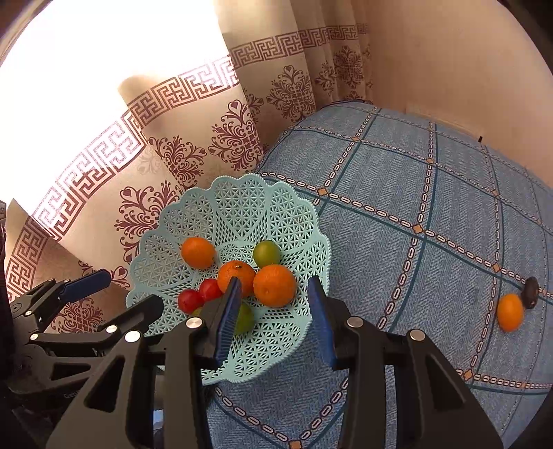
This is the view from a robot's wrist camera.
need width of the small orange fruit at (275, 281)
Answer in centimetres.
3.8 centimetres.
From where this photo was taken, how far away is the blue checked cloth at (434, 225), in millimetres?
196 millimetres.
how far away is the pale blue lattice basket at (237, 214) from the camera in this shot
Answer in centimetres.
25.4 centimetres.
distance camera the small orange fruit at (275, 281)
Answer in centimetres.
17.7 centimetres.
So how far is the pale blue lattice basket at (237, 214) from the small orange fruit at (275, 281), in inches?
4.3 inches.
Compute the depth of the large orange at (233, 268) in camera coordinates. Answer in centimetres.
19.5 centimetres.
